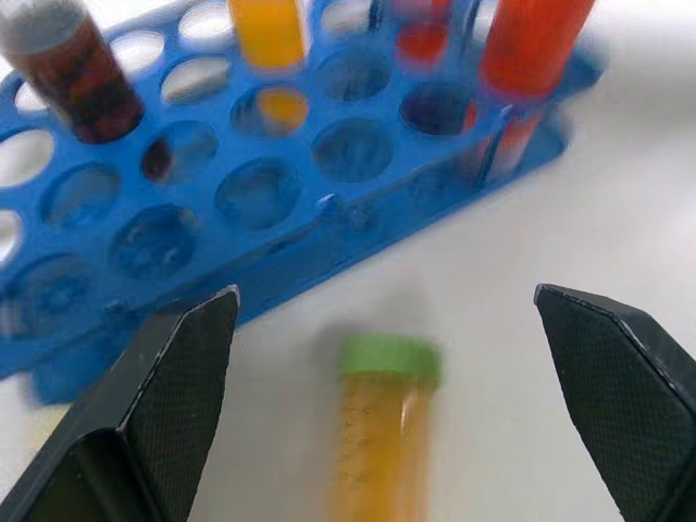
### Can you tell if the spot at column 384, row 310 is closer to the camera than the spot at column 639, row 405? Return JSON.
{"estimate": false}

### Can you tell if the spot at column 347, row 88 is closer to the camera than the spot at column 396, row 497? Return JSON.
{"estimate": false}

### Can you tell if the spot at column 645, row 338 is closer to the camera than the spot at column 281, row 166? Return JSON.
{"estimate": true}

### does the camera sit more than 20 cm from the spot at column 128, row 282
Return JSON.
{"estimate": false}

### What's the straight distance from the spot at column 347, row 88 over to the spot at column 384, row 310, in cm? Return JSON.
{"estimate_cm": 9.1}

